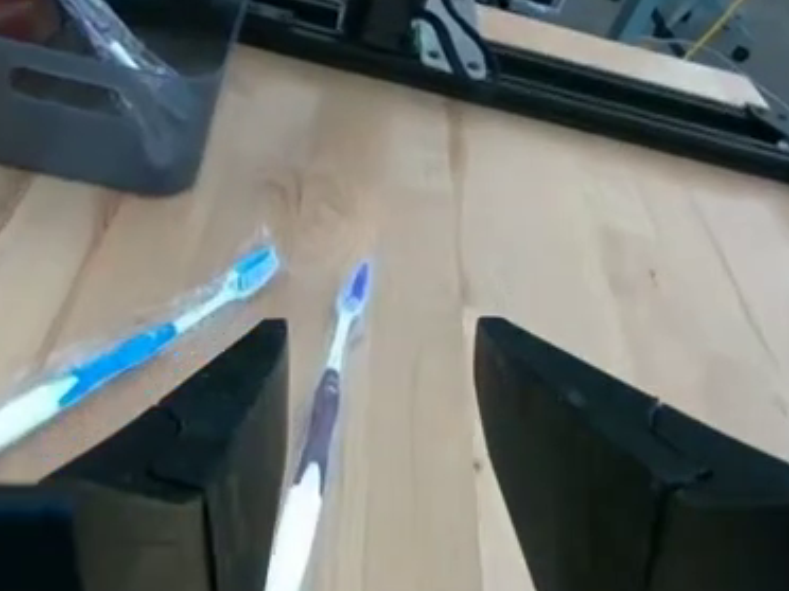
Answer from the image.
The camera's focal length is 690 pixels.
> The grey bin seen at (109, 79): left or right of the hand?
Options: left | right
left
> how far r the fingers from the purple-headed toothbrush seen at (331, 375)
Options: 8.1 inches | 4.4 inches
8.1 inches
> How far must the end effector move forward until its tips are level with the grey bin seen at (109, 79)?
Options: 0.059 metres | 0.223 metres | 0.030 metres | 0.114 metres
0.223 metres
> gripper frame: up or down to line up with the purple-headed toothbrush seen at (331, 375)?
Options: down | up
down
